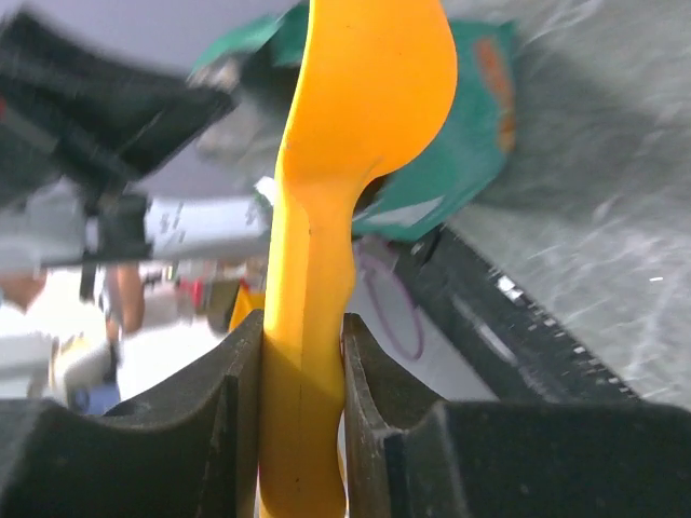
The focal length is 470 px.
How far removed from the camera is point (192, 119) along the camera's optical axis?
27.5cm

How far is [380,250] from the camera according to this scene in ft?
2.313

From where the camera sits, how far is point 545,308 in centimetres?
48.3

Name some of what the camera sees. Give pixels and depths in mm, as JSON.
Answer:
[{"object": "bag", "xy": [448, 162], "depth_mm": 341}]

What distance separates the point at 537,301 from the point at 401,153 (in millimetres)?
399

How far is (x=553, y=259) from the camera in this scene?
0.474 meters

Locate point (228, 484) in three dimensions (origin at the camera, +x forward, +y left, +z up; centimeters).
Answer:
(7.8, 2.0, -3.8)

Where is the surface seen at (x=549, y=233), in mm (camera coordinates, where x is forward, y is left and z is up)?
(476, -203, 25)

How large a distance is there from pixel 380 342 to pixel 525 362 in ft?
0.836

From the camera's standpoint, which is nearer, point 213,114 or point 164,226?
point 213,114

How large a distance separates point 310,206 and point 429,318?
0.516 metres

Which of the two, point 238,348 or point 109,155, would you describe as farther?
point 109,155

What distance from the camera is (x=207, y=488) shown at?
0.065 meters

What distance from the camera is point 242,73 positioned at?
10.31 inches

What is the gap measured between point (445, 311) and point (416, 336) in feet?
0.232

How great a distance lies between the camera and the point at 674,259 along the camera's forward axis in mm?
383

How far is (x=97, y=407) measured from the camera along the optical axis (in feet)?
9.274

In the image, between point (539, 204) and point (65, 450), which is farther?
point (539, 204)
